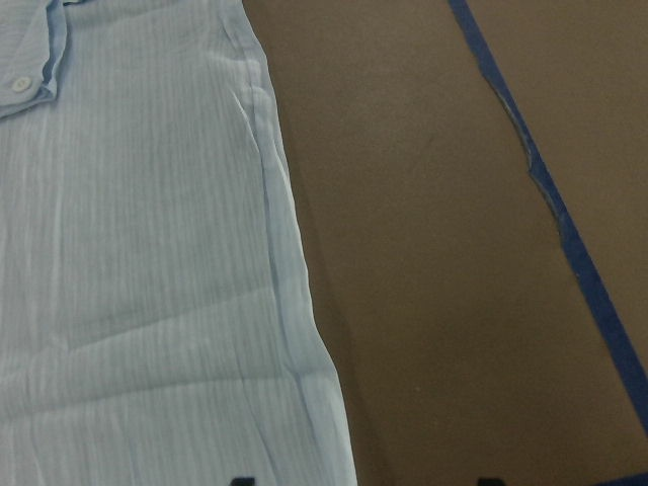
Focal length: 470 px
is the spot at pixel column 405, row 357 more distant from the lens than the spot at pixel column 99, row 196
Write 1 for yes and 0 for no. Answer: 0
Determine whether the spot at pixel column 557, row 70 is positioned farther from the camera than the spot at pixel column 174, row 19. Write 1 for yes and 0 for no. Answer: 0
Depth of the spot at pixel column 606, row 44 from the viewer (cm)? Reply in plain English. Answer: I'd say 25 cm.
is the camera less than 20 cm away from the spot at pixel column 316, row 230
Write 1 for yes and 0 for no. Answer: 0
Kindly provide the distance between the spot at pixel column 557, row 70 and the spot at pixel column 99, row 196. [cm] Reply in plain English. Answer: ~26 cm
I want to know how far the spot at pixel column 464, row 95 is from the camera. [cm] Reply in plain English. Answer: The spot at pixel column 464, row 95 sits about 25 cm away.
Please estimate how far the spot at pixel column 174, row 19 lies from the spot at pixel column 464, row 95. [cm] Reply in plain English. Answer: That's roughly 19 cm.
